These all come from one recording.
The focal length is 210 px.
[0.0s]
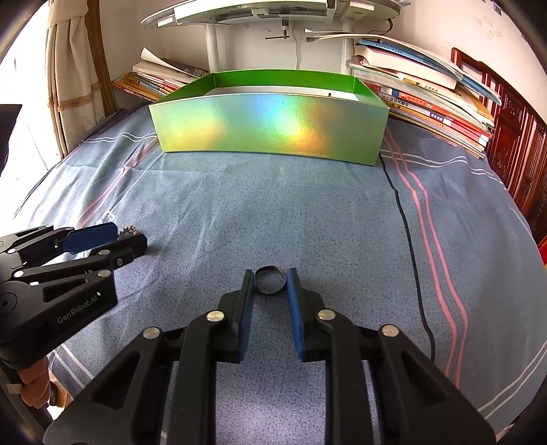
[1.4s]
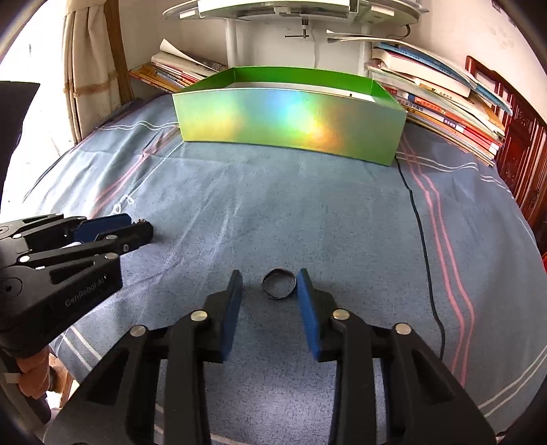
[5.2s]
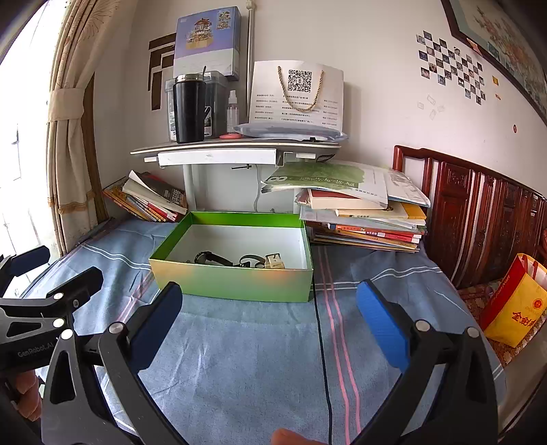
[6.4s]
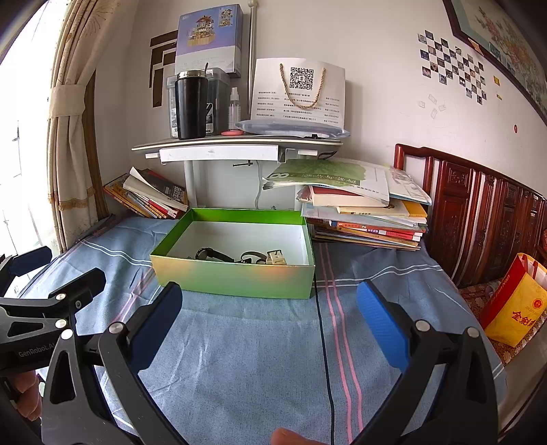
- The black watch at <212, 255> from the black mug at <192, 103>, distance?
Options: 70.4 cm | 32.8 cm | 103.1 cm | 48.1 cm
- 32.8 cm
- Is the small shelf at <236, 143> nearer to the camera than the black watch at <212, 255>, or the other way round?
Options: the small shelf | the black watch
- the small shelf
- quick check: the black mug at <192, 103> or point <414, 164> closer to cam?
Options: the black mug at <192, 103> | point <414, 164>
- the black mug at <192, 103>
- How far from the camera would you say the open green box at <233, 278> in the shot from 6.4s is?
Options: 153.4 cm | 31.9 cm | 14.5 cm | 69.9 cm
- 31.9 cm
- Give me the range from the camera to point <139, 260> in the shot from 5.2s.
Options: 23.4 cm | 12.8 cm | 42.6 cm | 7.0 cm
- 42.6 cm
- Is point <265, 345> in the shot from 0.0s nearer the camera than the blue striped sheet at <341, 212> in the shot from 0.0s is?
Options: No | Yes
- Yes
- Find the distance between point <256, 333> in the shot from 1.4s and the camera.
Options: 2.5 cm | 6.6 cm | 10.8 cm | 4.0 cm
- 10.8 cm
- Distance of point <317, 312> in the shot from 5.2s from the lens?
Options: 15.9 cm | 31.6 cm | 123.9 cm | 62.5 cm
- 31.6 cm
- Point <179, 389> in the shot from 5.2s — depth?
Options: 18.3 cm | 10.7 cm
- 18.3 cm
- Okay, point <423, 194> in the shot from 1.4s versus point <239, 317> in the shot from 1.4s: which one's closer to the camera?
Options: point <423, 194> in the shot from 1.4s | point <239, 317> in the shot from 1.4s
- point <239, 317> in the shot from 1.4s
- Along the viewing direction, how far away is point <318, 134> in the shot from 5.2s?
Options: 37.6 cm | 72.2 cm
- 37.6 cm
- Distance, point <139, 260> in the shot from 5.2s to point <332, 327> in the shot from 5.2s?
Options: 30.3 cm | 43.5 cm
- 43.5 cm
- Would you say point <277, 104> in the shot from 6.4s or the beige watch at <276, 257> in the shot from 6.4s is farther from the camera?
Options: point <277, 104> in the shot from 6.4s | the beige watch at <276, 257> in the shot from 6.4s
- point <277, 104> in the shot from 6.4s
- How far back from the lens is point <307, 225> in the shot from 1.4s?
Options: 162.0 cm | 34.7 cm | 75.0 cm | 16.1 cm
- 16.1 cm
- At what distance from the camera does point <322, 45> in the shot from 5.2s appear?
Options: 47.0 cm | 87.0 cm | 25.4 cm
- 47.0 cm
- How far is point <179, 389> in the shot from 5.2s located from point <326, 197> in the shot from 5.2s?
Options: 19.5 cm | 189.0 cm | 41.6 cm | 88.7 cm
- 41.6 cm
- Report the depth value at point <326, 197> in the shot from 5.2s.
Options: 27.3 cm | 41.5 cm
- 41.5 cm
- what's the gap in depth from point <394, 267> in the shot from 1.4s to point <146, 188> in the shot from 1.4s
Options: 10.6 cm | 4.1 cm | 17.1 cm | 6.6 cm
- 6.6 cm
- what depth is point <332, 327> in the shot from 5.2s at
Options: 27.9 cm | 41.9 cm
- 27.9 cm
